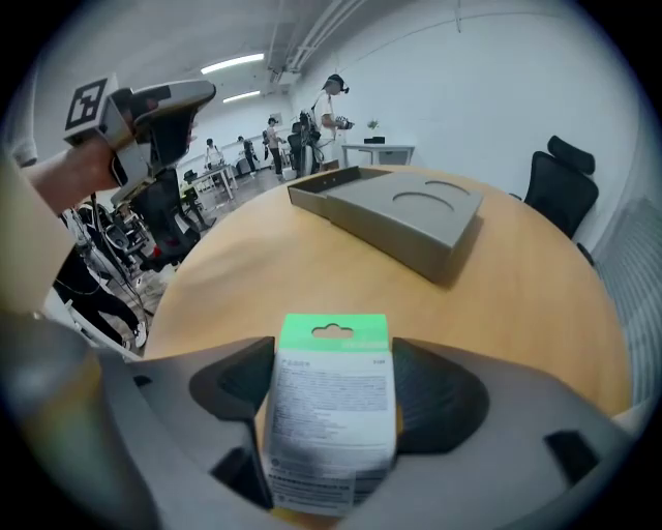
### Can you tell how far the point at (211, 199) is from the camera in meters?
It's roughly 3.6 m from the lens.

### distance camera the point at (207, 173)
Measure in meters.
Roughly 2.7 m from the viewpoint.

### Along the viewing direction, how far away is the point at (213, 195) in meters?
About 4.0 m from the camera.

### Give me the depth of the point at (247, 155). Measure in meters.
It's 4.7 m away.

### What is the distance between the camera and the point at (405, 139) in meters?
Approximately 1.5 m.

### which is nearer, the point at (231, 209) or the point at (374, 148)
Pretty sure it's the point at (374, 148).

